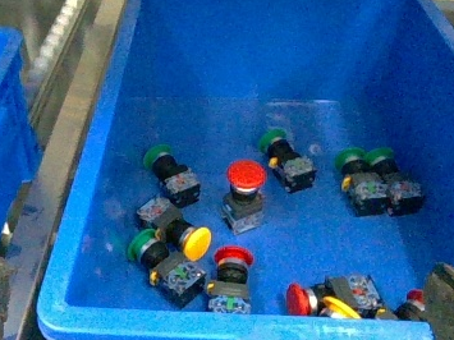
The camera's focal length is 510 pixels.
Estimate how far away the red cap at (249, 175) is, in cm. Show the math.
Actual size ≈ 3.8 cm
Opposite edges: (227, 175), (265, 175)
Size in pixels = 265 − 227 = 38 px
Distance from the camera = focal length × actual size ÷ size in pixels = 510 × 3.8 ÷ 38 = 51.0 cm
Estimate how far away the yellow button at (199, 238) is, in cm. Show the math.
Actual size ≈ 3.4 cm
Opposite edges: (189, 259), (205, 228)
Size in pixels = √((205 − 189)² + (259 − 228)²) = 35 px
Distance from the camera = focal length × actual size ÷ size in pixels = 510 × 3.4 ÷ 35 = 49.5 cm
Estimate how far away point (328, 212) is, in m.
0.57
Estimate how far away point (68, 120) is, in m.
0.66
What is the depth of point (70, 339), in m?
0.28
